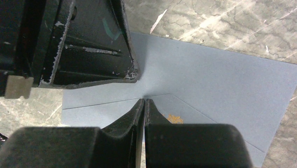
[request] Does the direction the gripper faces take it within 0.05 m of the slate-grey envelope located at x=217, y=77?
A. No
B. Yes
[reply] A
